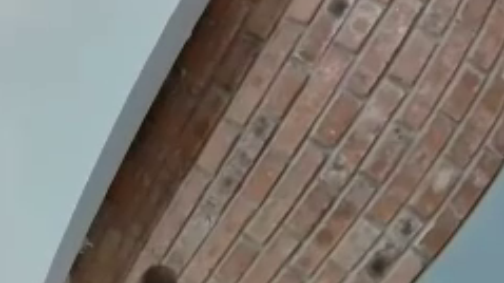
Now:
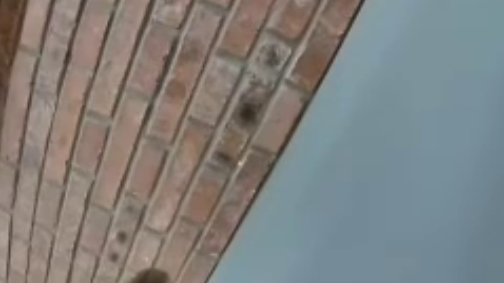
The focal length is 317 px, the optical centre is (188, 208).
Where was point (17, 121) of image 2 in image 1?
[175, 224]
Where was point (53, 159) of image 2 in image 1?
[198, 264]
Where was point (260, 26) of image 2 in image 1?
[403, 202]
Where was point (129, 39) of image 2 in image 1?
[296, 188]
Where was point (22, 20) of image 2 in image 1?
[204, 144]
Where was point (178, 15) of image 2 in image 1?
[341, 180]
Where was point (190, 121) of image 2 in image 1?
[330, 263]
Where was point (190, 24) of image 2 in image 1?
[349, 189]
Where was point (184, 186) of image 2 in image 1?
out of view
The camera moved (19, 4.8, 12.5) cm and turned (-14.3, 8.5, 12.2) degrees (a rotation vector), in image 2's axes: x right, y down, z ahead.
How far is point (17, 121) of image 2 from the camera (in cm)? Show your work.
In image 1: (175, 224)
Lens distortion: too large to triangulate
Estimated depth ≈ 57.4 cm
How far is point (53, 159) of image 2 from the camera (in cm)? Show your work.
In image 1: (198, 264)
Lens distortion: too large to triangulate
Estimated depth ≈ 59.9 cm
